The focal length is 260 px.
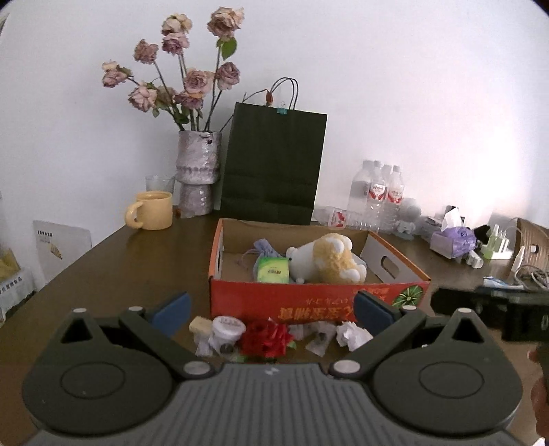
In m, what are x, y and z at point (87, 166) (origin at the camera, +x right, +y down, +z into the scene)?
(-0.715, -0.246, 0.775)

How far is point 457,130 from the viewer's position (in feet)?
2.35

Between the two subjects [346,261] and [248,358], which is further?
[346,261]

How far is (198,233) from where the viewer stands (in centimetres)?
60.0

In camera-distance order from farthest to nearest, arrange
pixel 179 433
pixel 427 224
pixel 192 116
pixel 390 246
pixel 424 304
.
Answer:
pixel 427 224
pixel 192 116
pixel 390 246
pixel 424 304
pixel 179 433

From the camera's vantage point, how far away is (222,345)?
26.7 centimetres

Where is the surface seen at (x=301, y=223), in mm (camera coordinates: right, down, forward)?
(81, -18, 718)

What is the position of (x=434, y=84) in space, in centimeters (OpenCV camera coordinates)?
(57.6, -51.8, 66.6)

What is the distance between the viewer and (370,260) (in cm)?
53.1

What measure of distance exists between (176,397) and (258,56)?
843 mm

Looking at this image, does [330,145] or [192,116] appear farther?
[330,145]

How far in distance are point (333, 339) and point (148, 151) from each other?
79.0cm

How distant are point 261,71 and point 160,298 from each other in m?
0.69

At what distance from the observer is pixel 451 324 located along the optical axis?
71mm

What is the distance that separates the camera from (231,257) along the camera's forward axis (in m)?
0.50

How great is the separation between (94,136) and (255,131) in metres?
0.63

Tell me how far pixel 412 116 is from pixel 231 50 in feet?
2.04

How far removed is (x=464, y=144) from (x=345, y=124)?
502 mm

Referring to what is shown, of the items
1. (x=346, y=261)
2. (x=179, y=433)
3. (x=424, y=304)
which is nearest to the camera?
(x=179, y=433)

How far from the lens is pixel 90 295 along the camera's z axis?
31.3cm

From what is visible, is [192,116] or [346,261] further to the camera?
[192,116]

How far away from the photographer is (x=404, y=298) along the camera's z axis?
34.3 cm

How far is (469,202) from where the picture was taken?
0.81 meters
